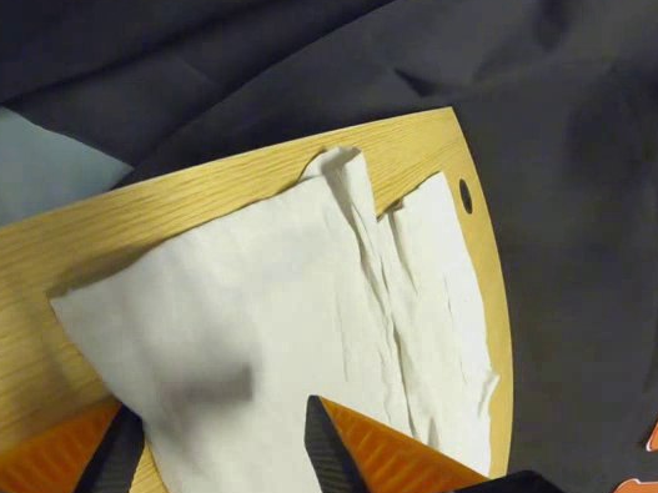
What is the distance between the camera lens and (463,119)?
2.199ft

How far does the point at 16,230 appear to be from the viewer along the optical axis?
0.107m

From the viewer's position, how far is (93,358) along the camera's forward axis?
4.84 inches

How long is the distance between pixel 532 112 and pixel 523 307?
1.373 ft

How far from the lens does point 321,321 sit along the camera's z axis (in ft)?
0.781

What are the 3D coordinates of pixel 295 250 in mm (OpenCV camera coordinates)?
(-19, 2, 224)

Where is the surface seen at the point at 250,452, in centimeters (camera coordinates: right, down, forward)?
(-3.3, 11.8, 17.4)

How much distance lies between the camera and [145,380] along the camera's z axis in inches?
5.44

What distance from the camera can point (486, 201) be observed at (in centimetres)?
71.8

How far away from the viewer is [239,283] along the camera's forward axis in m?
0.185

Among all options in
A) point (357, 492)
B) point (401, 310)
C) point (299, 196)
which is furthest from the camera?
point (401, 310)

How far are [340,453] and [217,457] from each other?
8.8 cm

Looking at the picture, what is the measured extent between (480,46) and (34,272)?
2.219ft

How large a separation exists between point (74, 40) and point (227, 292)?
1.891ft

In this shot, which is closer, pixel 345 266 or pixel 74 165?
pixel 345 266

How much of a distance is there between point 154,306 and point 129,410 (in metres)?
0.049

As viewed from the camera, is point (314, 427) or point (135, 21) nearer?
point (314, 427)

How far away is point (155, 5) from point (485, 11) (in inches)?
19.91

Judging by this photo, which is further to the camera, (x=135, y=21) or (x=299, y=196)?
(x=135, y=21)

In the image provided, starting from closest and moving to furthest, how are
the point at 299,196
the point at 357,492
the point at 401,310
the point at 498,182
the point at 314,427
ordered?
the point at 357,492 → the point at 314,427 → the point at 299,196 → the point at 401,310 → the point at 498,182

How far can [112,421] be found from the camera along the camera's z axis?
11.2cm

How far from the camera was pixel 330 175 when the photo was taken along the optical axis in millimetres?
265

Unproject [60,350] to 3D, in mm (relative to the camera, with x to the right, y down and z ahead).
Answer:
(-94, 45, 116)
